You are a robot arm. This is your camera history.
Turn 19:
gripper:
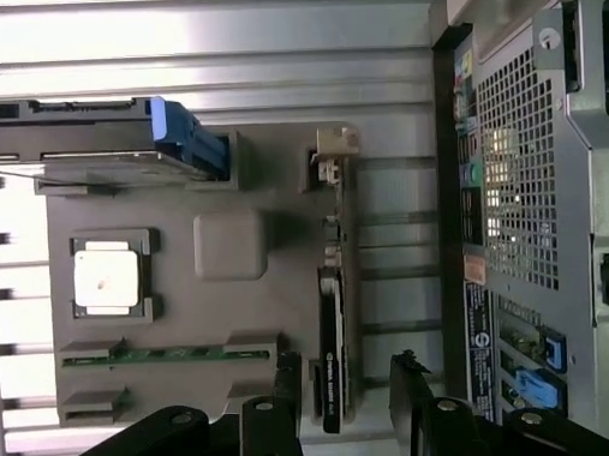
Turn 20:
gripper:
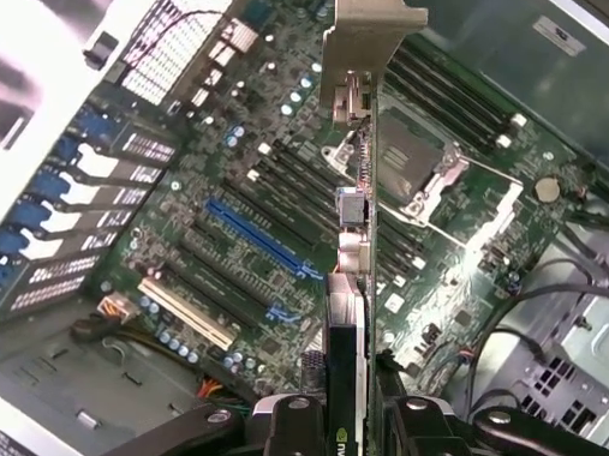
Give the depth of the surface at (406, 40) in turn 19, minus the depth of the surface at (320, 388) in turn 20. 207 millimetres.
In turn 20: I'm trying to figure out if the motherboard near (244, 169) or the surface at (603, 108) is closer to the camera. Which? The surface at (603, 108).
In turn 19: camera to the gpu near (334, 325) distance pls 262 millimetres.
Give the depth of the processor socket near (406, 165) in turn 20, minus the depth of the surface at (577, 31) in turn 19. 189 millimetres.
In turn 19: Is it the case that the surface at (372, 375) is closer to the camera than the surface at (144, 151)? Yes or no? No.
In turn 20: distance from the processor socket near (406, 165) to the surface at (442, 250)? 74 millimetres.
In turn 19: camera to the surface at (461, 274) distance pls 324 millimetres.
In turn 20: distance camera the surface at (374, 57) 132 millimetres.
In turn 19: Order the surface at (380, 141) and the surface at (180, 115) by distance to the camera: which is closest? The surface at (180, 115).
